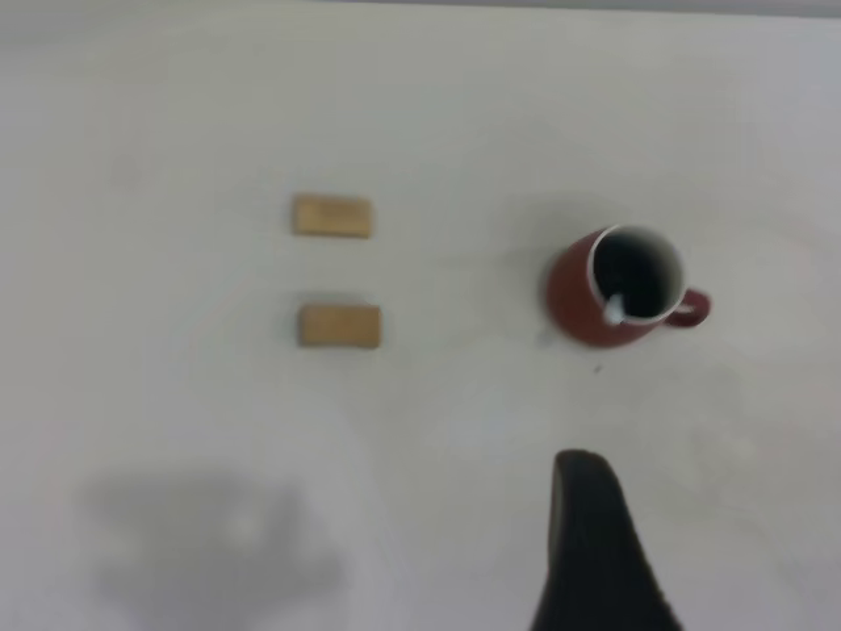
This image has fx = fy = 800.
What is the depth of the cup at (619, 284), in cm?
62.4
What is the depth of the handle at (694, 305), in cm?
66.3
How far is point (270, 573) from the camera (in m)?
0.590
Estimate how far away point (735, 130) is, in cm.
75.3
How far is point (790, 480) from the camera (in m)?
0.686
